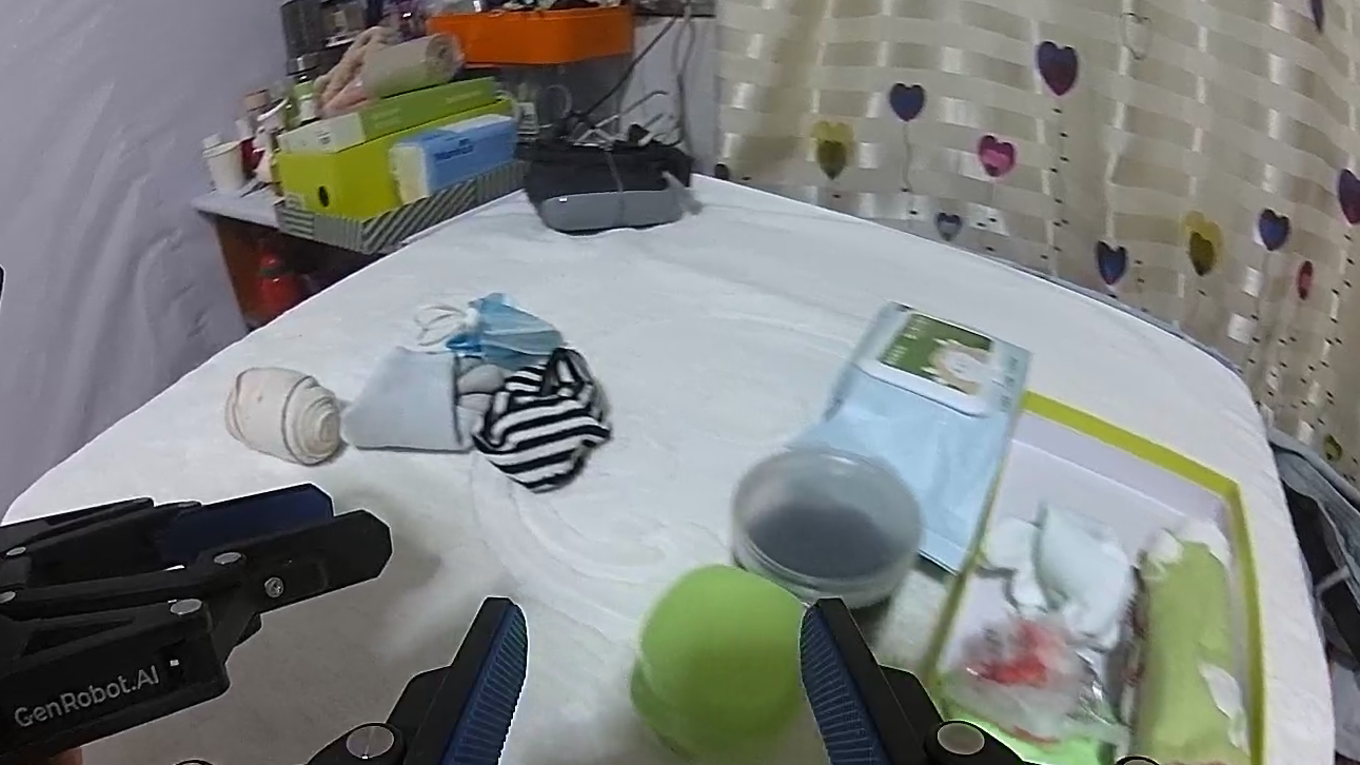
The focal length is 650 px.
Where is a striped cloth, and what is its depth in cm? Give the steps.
Pixel: (547, 416)
Endpoints: (502, 471), (589, 371)
Span in the image = sqrt((589 - 502)**2 + (471 - 371)**2) = 133 px
Actual span ~ 6.8 cm
Distance = focal length * actual span / span in the image = 650 * 6.8 / 133 = 33.2 cm
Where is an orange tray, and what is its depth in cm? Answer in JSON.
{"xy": [599, 32], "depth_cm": 77.1}
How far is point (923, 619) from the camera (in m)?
0.25
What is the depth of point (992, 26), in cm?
54.2
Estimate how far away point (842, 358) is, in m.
0.41
